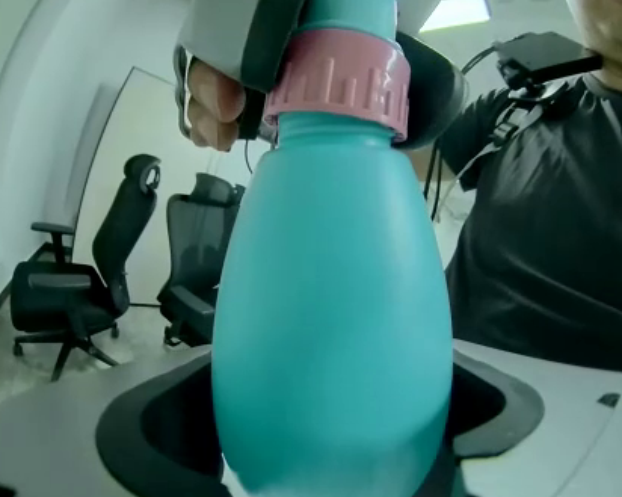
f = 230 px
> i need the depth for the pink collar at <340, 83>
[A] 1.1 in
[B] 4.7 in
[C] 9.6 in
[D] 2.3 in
D
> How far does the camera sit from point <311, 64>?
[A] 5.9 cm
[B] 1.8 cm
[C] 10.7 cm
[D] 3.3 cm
A
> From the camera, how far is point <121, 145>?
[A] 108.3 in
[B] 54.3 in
B
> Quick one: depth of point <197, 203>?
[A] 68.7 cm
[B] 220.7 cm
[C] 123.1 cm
C
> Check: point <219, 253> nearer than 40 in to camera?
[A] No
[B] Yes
A
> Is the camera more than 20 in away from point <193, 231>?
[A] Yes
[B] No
A
